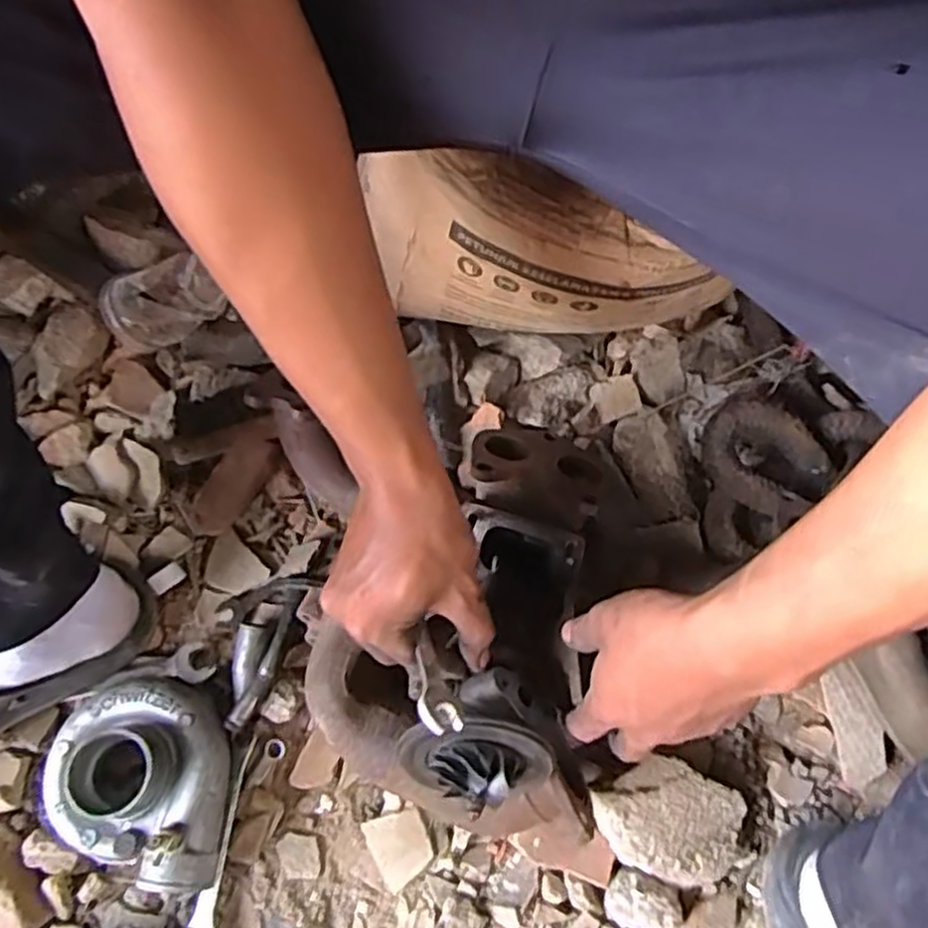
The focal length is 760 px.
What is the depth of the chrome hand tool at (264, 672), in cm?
58.9
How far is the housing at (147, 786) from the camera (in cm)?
55.3
